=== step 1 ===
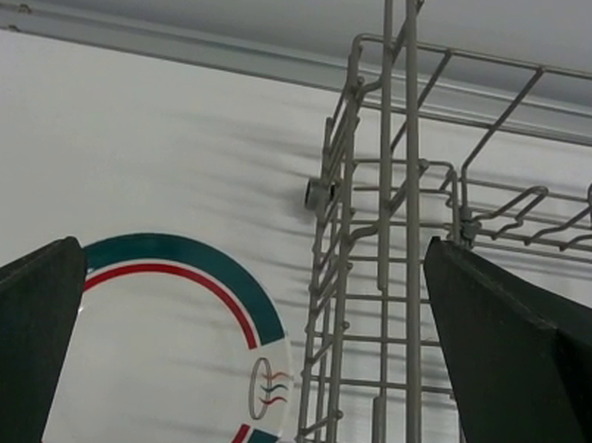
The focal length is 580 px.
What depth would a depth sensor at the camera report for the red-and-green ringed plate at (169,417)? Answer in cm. About 39.0 centimeters
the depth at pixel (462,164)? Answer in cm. About 51.9 centimeters
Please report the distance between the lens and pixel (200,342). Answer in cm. About 41.5 centimeters
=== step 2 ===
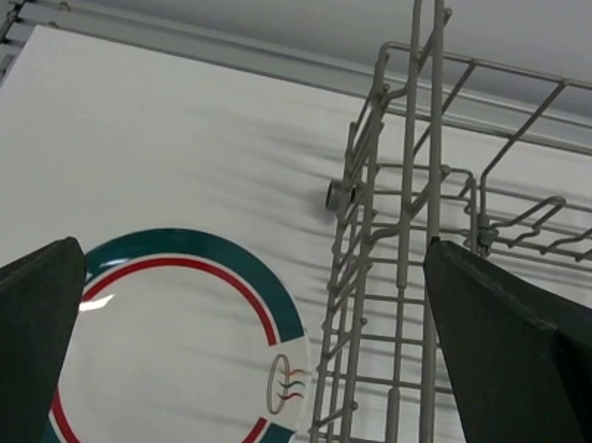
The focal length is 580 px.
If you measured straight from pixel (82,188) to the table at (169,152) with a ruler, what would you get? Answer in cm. About 7.8 centimeters
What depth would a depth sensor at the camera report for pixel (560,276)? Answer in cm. About 49.2 centimeters
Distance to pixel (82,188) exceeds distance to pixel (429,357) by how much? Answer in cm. About 23.3 centimeters
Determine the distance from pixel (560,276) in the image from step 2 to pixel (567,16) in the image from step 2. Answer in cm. About 23.3 centimeters
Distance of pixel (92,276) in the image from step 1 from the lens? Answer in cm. About 41.8 centimeters
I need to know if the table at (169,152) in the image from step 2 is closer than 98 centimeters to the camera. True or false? True
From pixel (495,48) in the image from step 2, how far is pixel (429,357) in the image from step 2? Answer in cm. About 41.5 centimeters
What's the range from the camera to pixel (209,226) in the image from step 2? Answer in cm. About 46.8 centimeters
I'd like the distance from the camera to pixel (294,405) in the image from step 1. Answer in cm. About 40.8 centimeters
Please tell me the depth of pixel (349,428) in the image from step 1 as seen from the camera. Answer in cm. About 40.7 centimeters
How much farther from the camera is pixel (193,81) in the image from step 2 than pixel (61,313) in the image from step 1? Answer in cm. 39.8 centimeters
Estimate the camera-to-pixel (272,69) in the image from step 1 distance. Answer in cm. About 54.3 centimeters
